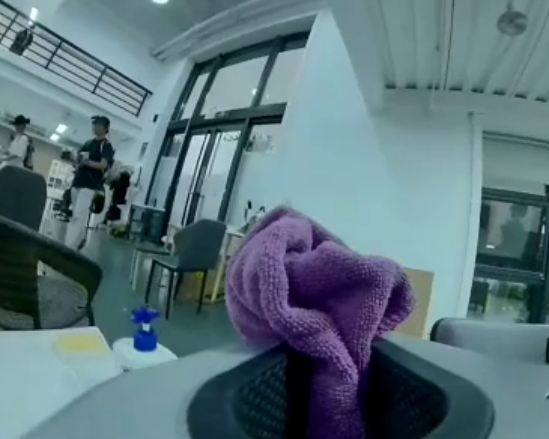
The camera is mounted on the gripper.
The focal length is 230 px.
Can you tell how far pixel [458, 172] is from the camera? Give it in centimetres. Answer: Estimated at 171.5 cm.
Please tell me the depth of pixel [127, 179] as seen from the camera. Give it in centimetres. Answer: It's about 452.6 cm away.
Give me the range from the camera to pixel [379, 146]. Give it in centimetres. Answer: Pixel [379, 146] sits about 219.6 cm away.
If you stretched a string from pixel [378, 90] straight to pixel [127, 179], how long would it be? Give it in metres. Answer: Roughly 4.859 m in a straight line.
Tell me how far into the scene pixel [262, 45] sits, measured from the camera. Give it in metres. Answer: 4.067 m from the camera.
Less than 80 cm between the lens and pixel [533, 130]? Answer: Nope
